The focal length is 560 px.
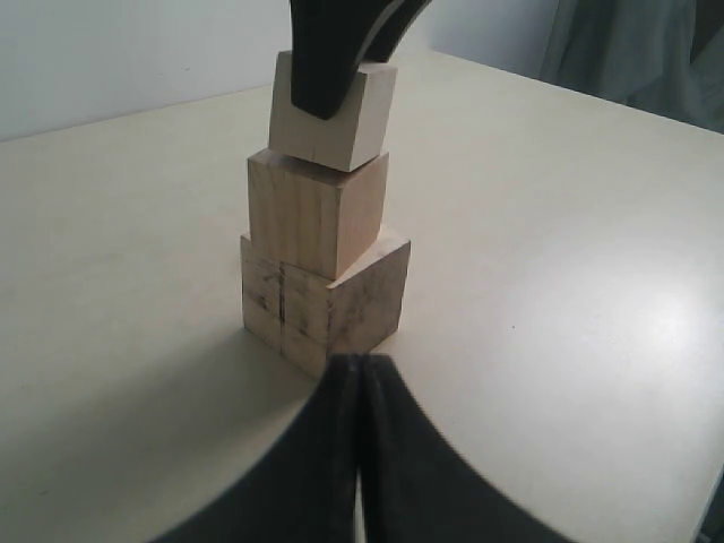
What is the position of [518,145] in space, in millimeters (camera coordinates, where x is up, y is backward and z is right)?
(130, -720, 205)

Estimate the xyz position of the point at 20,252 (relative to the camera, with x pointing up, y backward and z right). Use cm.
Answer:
(-0.5, -45.6, -27.5)

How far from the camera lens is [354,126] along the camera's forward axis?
0.267m

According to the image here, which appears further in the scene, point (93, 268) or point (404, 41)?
point (404, 41)

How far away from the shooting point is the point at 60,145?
2.046 feet

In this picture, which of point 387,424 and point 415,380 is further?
point 415,380

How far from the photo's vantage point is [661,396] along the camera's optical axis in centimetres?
37.5

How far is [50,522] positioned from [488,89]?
2.694ft

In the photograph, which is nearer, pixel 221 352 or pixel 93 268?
pixel 221 352

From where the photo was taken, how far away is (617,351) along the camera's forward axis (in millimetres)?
408

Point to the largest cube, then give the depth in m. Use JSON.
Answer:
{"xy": [328, 307], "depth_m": 0.325}

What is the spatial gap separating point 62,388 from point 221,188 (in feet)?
0.888

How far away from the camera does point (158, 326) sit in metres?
0.397

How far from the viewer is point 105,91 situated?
678mm

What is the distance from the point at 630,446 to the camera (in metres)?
0.339

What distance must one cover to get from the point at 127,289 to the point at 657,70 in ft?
5.881

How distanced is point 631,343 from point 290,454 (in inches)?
15.84

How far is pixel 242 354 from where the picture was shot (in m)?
0.379
